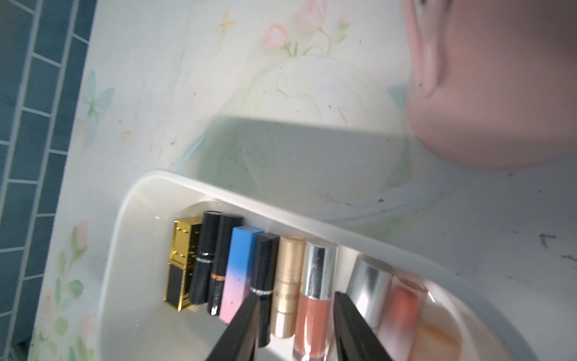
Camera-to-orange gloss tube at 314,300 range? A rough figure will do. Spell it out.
one hundred thirty-five millimetres

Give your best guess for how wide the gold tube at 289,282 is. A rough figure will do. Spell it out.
nineteen millimetres

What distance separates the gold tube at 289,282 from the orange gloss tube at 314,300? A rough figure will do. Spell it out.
twenty-one millimetres

